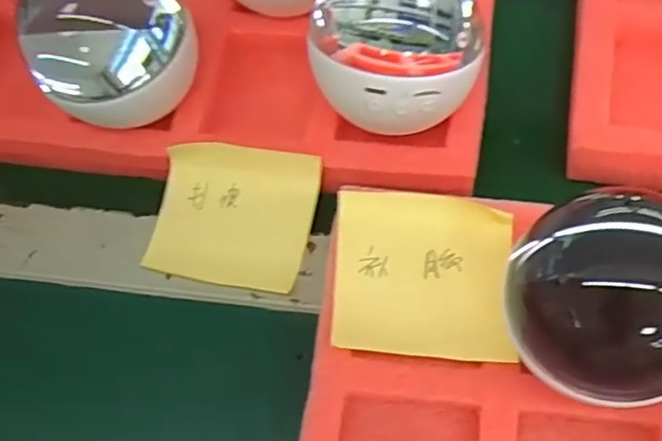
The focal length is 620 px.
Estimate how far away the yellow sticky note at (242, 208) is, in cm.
29.6
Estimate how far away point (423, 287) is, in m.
0.262
